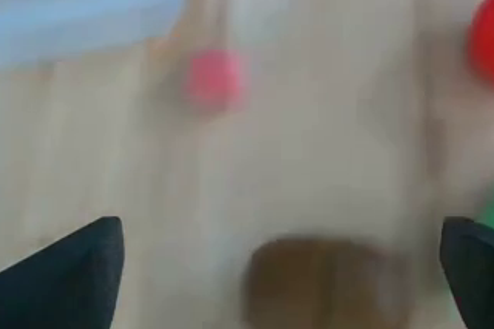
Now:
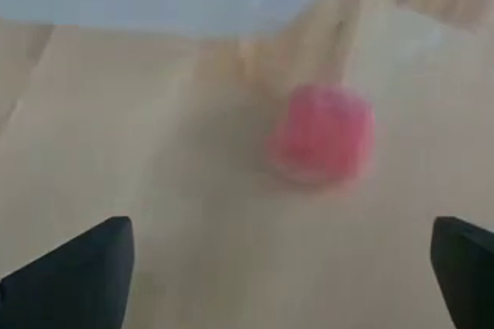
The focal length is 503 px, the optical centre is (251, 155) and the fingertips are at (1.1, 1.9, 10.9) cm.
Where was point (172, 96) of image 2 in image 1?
[131, 79]
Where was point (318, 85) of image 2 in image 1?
[214, 47]
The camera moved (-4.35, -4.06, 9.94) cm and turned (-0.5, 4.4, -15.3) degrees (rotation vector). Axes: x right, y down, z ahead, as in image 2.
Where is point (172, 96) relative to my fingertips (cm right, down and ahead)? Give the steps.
Match in image 1: (131, 79)
Lens distortion: small
With the camera's turn undone = (131, 79) rotated by (0.5, -4.4, 15.3) degrees = (115, 38)
Disparity in y = 38 - 96 = -58 px
Pixels from centre = 38 - 155 = -117 px
Depth = (focal length × move down - pixels from centre × move ahead) / disparity = (503 × (-4.06) - (-117) × 9.94) / (-58) = (-2042.18 - (-1162.98)) / (-58) = -879.2 / (-58) = 15.2 cm
Right of the camera = (x - centre x) × depth / focal length = (172 - 251) × 15.2 / 503 = -2.4 cm
Down from the camera = (y - centre y) × depth / focal length = (96 - 155) × 15.2 / 503 = -1.8 cm
From the fingertips = (right, down, depth) - fingertips = (-2.4, -1.8, 15.2) - (1.1, 1.9, 10.9) = (-3.5, -3.7, 4.3) cm
Between the fingers? no
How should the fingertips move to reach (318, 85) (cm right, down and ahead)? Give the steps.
Match in image 1: (214, 47)
Lens distortion: small
With the camera's turn undone = (214, 47) rotated by (0.5, -4.4, 15.3) degrees = (206, 31)
Disparity in x = 206 - 318 = -112 px
Pixels from centre = 206 - 251 = -45 px
Depth = (focal length × move right - pixels from centre × move ahead) / disparity = (503 × (-4.35) - (-45) × 9.94) / (-112) = (-2188.05 - (-447.3)) / (-112) = -1740.75 / (-112) = 15.5 cm
Right of the camera = (x - centre x) × depth / focal length = (318 - 251) × 15.5 / 503 = 2.1 cm
Down from the camera = (y - centre y) × depth / focal length = (85 - 155) × 15.5 / 503 = -2.2 cm
From the fingertips = (right, down, depth) - fingertips = (2.1, -2.2, 15.5) - (1.1, 1.9, 10.9) = (1.0, -4.1, 4.6) cm
Between the fingers? no
